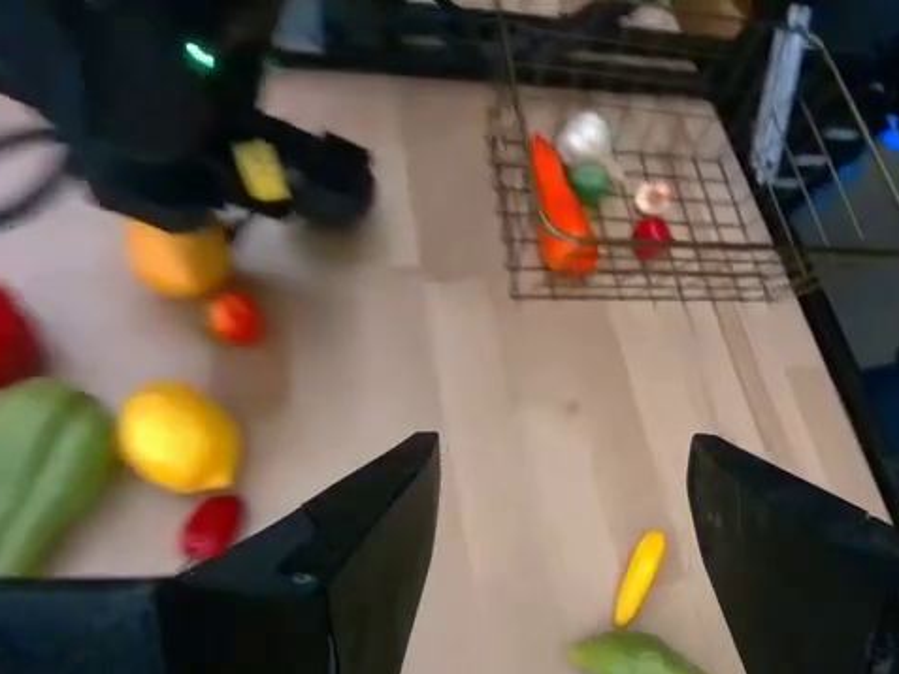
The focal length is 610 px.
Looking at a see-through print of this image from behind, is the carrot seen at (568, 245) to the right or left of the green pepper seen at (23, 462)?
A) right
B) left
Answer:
B)
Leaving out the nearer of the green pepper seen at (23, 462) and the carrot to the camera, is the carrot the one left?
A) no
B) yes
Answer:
B)
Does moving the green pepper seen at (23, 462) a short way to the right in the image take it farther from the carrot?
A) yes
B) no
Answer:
B)
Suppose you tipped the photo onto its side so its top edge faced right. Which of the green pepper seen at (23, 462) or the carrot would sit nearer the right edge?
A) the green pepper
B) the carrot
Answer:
B)
